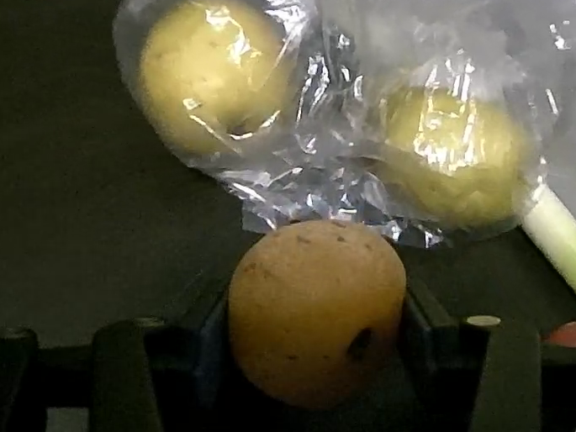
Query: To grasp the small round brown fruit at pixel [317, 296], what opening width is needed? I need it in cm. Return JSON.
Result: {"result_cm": 3.9}
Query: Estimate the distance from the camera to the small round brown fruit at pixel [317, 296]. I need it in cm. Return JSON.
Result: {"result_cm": 13.1}
